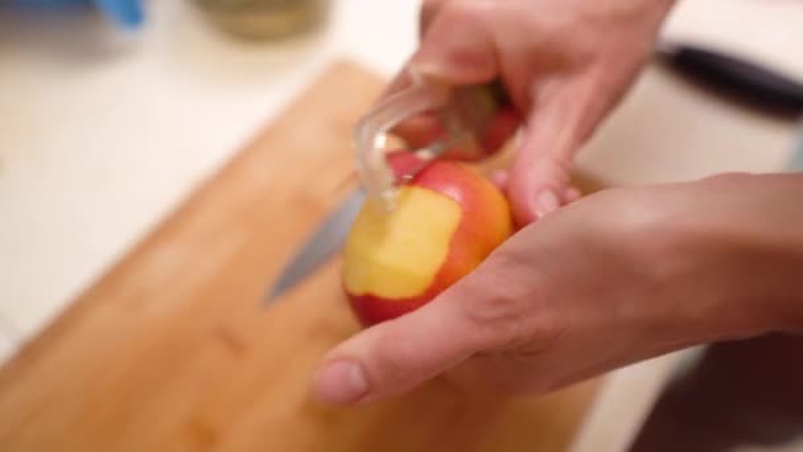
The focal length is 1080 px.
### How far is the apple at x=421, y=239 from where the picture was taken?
40.7cm or so.

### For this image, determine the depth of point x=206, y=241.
The depth is 55.3cm.

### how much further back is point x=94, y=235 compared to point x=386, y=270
It's 16.2cm deeper.

